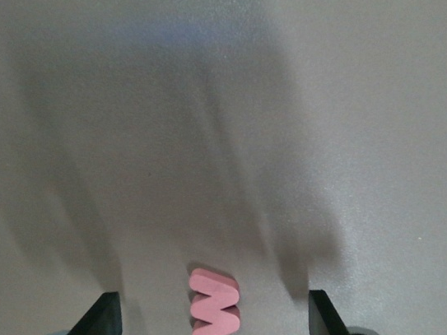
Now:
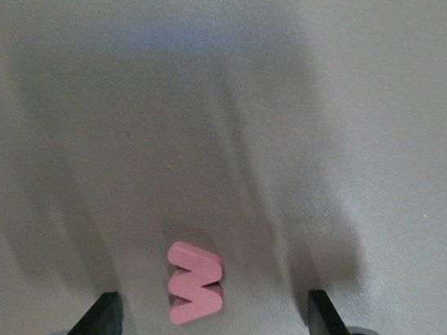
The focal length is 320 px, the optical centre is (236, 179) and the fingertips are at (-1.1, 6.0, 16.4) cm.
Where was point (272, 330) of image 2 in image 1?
out of view
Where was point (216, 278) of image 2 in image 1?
[233, 302]
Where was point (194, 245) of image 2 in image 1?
[213, 272]
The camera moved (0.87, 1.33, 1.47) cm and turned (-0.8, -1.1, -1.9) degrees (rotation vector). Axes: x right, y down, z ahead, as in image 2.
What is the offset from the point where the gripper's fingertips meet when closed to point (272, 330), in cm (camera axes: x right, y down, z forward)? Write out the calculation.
In image 1: out of view, so can't triangulate
Depth ~ 14.8 cm
Right of the camera = (x - centre x) * depth / focal length = (272 - 236) * 14.8 / 320 = 1.7 cm
Down from the camera = (y - centre y) * depth / focal length = (330 - 179) * 14.8 / 320 = 7.0 cm
Offset = (right, down, depth) - fingertips = (1.7, 7.0, 14.8) - (-1.1, 6.0, 16.4) = (2.8, 1.0, -1.6) cm
Between the fingers? maybe
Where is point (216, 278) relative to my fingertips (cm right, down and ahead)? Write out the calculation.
In image 1: (233, 302)
Lens distortion: small
Corrected for the turn = (233, 302) rotated by (0.8, 1.1, 1.9) degrees = (235, 297)
Parallax in x = 235 - 216 = 19 px
Pixels from centre = 235 - 236 = -1 px
Depth = (focal length * move right - pixels from centre * move ahead) / parallax = (320 * 0.87 - (-1) * 1.47) / 19 = (278.4 - (-1.47)) / 19 = 279.87 / 19 = 14.7 cm
Right of the camera = (x - centre x) * depth / focal length = (216 - 236) * 14.7 / 320 = -0.9 cm
Down from the camera = (y - centre y) * depth / focal length = (278 - 179) * 14.7 / 320 = 4.5 cm
Offset = (right, down, depth) - fingertips = (-0.9, 4.5, 14.7) - (-1.1, 6.0, 16.4) = (0.2, -1.5, -1.7) cm
Between the fingers? maybe
